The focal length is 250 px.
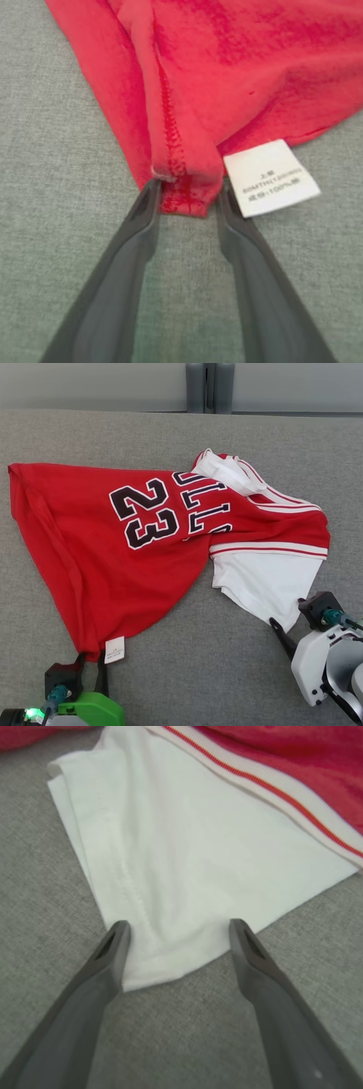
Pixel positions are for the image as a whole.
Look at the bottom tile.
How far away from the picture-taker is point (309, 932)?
0.11m

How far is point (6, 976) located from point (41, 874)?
0.148ft

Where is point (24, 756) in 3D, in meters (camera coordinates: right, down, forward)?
(-0.086, -0.083, 0.129)

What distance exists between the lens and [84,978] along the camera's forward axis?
0.08 metres

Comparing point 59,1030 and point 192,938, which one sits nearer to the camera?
point 59,1030

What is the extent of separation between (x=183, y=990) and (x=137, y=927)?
0.03 metres

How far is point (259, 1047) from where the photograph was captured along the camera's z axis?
96 millimetres

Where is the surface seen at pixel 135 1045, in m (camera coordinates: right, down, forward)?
(-0.017, 0.052, 0.092)

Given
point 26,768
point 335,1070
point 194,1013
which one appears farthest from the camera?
point 26,768

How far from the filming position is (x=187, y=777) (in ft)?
0.40

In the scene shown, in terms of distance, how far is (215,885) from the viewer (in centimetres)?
11.0

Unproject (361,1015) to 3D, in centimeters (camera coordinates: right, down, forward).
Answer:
(7.4, 4.4, 10.4)

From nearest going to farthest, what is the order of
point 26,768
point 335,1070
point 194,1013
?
point 335,1070, point 194,1013, point 26,768

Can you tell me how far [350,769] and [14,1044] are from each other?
0.19 meters

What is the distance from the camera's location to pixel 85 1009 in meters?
0.07

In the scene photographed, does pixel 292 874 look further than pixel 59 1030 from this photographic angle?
Yes

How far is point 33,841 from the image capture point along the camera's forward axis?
113 millimetres

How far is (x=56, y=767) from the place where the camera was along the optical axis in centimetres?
11.1

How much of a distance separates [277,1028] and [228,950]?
4.1 cm

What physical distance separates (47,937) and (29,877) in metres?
0.03

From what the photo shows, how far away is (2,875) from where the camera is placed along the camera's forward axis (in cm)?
10.7

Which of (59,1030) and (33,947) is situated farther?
(33,947)

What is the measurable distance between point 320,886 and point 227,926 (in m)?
0.05
